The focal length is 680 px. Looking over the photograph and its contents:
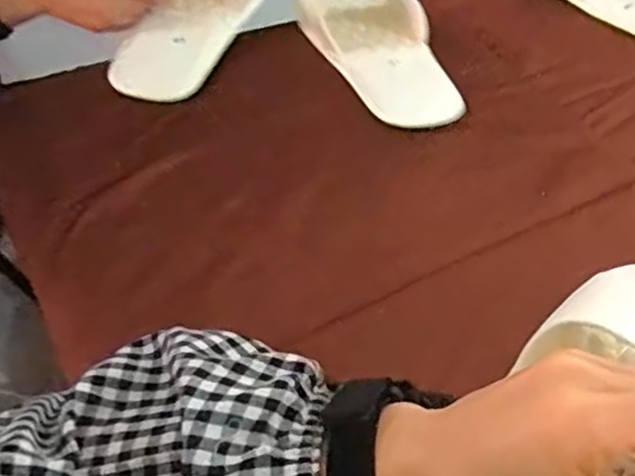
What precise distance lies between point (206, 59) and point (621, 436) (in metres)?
0.467

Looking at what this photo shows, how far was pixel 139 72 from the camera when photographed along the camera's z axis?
0.581 metres

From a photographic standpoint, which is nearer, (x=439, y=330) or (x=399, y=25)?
(x=439, y=330)

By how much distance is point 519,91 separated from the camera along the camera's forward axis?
576 millimetres

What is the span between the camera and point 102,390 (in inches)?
13.50

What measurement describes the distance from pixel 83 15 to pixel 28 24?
0.043 metres

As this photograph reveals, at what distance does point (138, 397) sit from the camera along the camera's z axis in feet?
1.139

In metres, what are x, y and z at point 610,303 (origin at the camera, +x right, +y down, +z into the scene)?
(0.173, 0.038, 0.382)

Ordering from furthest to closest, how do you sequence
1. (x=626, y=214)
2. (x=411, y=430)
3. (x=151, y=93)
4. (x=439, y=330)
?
(x=151, y=93) → (x=626, y=214) → (x=439, y=330) → (x=411, y=430)

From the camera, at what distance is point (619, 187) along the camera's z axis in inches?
19.31

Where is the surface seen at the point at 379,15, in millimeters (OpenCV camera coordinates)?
(59, -207, 634)

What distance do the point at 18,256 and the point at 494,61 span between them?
69.1cm

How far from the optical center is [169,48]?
0.585 meters

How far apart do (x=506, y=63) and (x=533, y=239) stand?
21.4 cm

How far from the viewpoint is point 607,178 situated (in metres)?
0.498

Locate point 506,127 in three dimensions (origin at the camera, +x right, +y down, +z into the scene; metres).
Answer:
(0.155, -0.090, 0.544)

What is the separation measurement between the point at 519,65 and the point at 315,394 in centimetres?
41.3

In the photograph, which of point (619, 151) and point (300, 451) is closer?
point (300, 451)

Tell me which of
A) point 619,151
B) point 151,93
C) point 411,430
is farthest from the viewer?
point 151,93

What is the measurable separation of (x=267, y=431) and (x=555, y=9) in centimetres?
57.3

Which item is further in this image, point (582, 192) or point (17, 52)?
point (17, 52)

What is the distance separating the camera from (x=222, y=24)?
0.614m

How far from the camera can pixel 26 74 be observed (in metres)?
0.646
